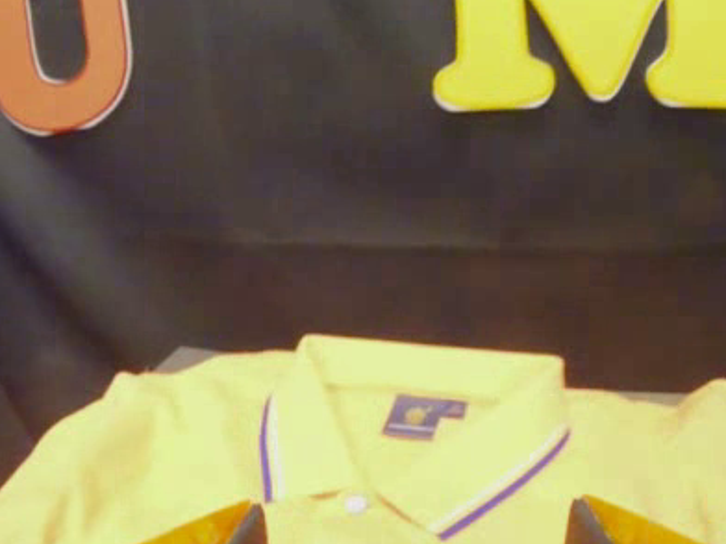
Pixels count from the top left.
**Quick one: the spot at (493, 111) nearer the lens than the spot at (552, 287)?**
Yep

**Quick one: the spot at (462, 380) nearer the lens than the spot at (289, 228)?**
Yep

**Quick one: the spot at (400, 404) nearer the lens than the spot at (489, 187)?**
Yep

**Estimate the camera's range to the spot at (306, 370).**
36.5 cm

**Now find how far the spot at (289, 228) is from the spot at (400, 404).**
42.5 cm

